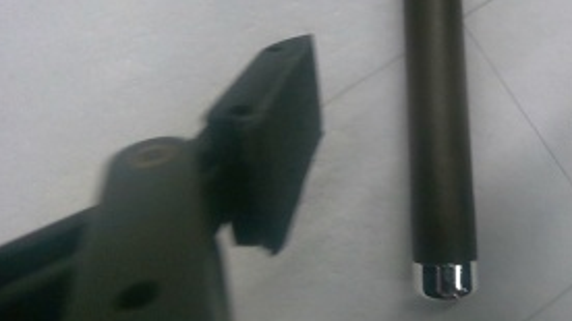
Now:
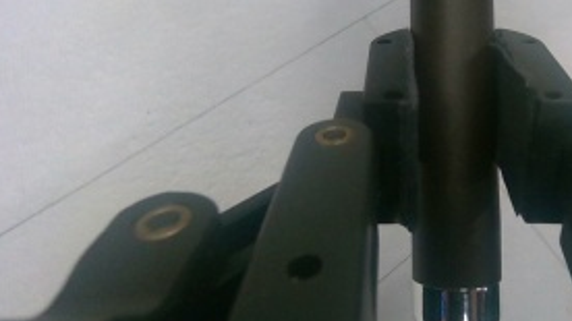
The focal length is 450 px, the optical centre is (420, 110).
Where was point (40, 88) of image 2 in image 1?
[69, 104]
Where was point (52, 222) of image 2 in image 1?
hidden
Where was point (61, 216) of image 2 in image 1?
hidden
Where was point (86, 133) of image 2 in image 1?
hidden
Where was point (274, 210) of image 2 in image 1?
on the gripper
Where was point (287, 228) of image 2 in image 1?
on the gripper
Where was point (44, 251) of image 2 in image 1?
hidden
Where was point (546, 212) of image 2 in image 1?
on the gripper
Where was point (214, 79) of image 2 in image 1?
hidden
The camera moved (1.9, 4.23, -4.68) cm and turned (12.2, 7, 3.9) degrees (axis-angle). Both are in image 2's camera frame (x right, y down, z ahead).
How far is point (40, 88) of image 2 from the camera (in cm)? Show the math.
In image 1: (69, 104)
Lens distortion: small
Without the rotation = (69, 104) rotated by (-12.2, -7, -3.9) degrees = (-37, 236)
Disparity in y = 236 - 88 = 148 px
Pixels from centre = 236 - 110 = 126 px
Depth = (focal length * move down - pixels from centre * move ahead) / disparity = (450 * 4.23 - 126 * (-4.68)) / 148 = (1903.5 - (-589.68)) / 148 = 2493.18 / 148 = 16.8 cm
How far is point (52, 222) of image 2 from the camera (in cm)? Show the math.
In image 1: hidden, so can't triangulate
Estimated depth ~ 15.3 cm
